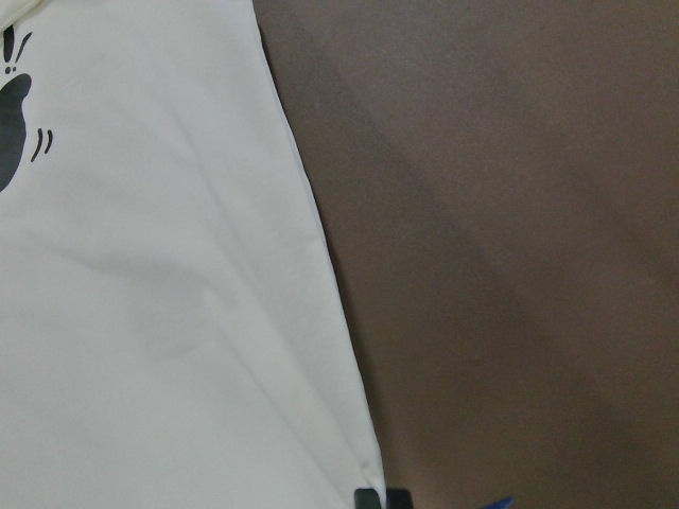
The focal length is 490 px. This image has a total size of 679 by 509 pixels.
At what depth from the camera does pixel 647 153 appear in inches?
8.04

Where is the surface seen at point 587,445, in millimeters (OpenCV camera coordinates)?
(97, 76, 193)

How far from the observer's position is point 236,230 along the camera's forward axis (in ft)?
0.811

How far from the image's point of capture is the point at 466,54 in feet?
0.766

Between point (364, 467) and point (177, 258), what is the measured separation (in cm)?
14.0

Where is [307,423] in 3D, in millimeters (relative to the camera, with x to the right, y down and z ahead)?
(-15, 74, 213)

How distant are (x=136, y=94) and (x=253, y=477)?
0.714 feet

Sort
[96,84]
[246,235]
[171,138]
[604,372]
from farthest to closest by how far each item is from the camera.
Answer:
[96,84] → [171,138] → [246,235] → [604,372]

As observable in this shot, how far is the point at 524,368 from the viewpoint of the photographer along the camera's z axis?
0.668ft

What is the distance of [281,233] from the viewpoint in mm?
239

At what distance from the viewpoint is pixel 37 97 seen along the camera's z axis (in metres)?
0.304

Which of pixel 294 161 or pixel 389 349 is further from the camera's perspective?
pixel 294 161

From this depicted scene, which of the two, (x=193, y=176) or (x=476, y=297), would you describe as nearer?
(x=476, y=297)

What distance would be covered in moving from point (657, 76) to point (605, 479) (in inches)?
6.59

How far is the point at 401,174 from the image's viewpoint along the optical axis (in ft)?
0.762

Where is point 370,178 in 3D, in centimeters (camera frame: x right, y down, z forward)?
(1.4, -3.6, 23.6)

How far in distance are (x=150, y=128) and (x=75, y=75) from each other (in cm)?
6.9

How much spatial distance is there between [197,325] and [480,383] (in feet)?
0.454

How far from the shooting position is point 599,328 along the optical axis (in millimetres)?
198

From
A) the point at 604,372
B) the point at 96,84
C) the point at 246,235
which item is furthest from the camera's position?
the point at 96,84

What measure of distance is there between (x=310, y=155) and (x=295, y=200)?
25 millimetres

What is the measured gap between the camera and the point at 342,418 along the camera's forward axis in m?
0.206

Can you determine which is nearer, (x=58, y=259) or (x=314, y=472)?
(x=314, y=472)
